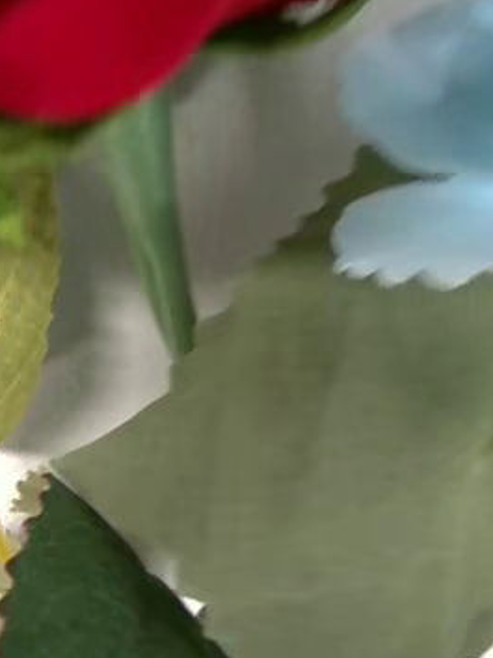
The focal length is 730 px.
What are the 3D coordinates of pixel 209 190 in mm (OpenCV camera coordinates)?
(-5, -19, 97)

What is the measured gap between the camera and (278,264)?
0.326ft

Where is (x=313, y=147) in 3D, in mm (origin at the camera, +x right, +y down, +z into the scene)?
(9, -24, 95)

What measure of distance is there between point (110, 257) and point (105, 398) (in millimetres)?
21

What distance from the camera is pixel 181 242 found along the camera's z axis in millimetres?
99

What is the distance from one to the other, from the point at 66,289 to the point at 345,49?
4.9 cm

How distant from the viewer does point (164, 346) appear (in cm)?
10.3

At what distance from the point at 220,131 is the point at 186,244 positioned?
0.62 inches

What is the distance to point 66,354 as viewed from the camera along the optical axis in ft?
0.339

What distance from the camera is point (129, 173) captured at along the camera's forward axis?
0.095m

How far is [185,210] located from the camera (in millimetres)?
98

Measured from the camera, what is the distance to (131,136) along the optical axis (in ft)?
0.306

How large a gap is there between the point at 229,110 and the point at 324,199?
1.7 cm

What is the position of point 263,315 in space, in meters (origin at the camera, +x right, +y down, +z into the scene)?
(0.002, -0.002, 0.101)

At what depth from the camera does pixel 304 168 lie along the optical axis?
96 mm

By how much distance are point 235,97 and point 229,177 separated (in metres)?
0.010

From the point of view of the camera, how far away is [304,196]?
0.097 m
